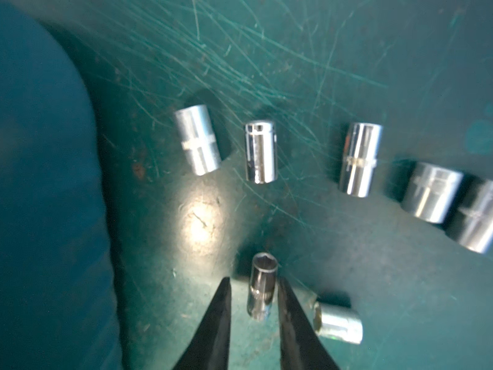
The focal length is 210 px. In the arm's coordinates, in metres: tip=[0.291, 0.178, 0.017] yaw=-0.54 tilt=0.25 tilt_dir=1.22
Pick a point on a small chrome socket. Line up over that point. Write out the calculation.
Small chrome socket: at (262, 285)
Where the gripper would land: (249, 298)
Error right in the image: about 0.006 m
Error up in the image: about 0.008 m
Image right, in the arm's axes = (cos(yaw), sin(yaw)) = (cos(-0.54), sin(-0.54)) = (0.858, -0.514)
Image up, in the arm's axes = (-sin(yaw), cos(yaw)) = (0.514, 0.858)
Move = error right * image right + error up * image up = 0.006 * (0.858, -0.514) + 0.008 * (0.514, 0.858) = (0.009, 0.004) m
Goal = tip + move = (0.291, 0.178) + (0.009, 0.004) = (0.300, 0.182) m
Length of the move = sqrt(0.009^2 + 0.004^2) = 0.010 m
Lined up to begin with (within 0.02 m)? 0.010 < 0.02, so yes
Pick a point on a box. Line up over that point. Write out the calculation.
Box: at (17, 161)
Where the gripper would land: (249, 298)
Error right in the image: about -0.062 m
Error up in the image: about 0.062 m
Image right, in the arm's axes = (cos(yaw), sin(yaw)) = (cos(-0.54), sin(-0.54)) = (0.858, -0.514)
Image up, in the arm's axes = (-sin(yaw), cos(yaw)) = (0.514, 0.858)
Move = error right * image right + error up * image up = -0.062 * (0.858, -0.514) + 0.062 * (0.514, 0.858) = (-0.021, 0.085) m
Goal = tip + move = (0.291, 0.178) + (-0.021, 0.085) = (0.270, 0.263) m
Length of the move = sqrt((-0.021)^2 + 0.085^2) = 0.088 m
Lined up to begin with (within 0.02 m)? 0.088 >= 0.02, so no
